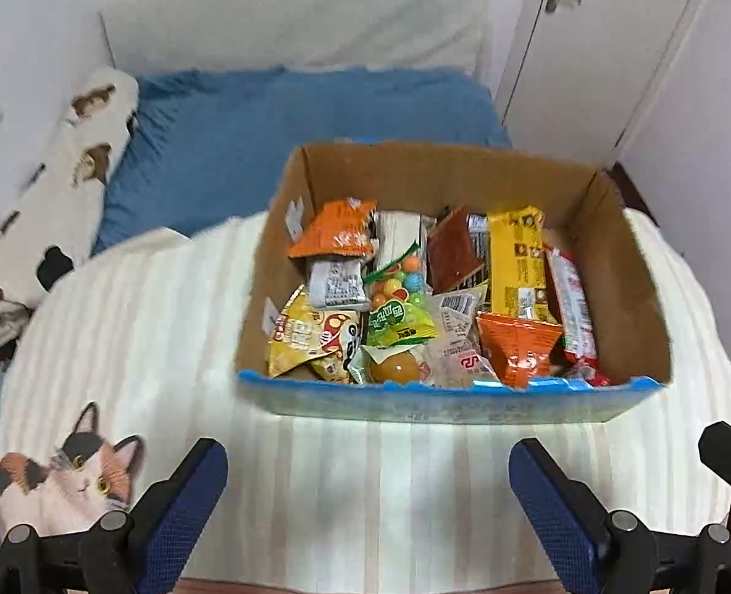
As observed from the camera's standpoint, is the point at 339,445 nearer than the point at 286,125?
Yes

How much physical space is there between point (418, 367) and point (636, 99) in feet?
7.578

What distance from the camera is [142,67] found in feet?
4.329

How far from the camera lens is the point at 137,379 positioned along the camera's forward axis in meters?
0.324

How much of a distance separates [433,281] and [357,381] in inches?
5.23

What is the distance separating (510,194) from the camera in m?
0.400

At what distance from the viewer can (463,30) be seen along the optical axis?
1.476 metres

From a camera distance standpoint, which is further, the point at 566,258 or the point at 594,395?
the point at 566,258

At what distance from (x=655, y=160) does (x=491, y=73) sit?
103.1 cm

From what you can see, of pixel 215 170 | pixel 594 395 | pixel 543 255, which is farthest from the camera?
pixel 215 170

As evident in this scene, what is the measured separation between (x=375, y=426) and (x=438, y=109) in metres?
1.445

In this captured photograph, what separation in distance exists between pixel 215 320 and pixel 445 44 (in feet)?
5.914

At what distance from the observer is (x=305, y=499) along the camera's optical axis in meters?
0.284

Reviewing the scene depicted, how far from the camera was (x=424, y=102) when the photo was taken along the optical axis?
145.9 cm

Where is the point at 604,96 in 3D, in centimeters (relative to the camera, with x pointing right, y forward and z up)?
(128.5, 162.2, 116.1)

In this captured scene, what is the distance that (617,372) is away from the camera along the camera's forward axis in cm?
30.6

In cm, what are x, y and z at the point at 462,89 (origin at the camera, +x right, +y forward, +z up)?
(43.0, 154.7, 96.3)

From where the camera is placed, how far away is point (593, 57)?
1.442 metres

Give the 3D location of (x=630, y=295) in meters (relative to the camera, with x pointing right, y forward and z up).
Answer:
(0.247, 0.300, 0.010)

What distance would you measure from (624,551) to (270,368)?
28.0cm

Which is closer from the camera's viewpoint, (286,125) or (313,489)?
(313,489)

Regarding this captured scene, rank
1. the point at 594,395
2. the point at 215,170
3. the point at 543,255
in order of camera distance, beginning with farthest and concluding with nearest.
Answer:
1. the point at 215,170
2. the point at 543,255
3. the point at 594,395

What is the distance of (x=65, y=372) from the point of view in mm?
318
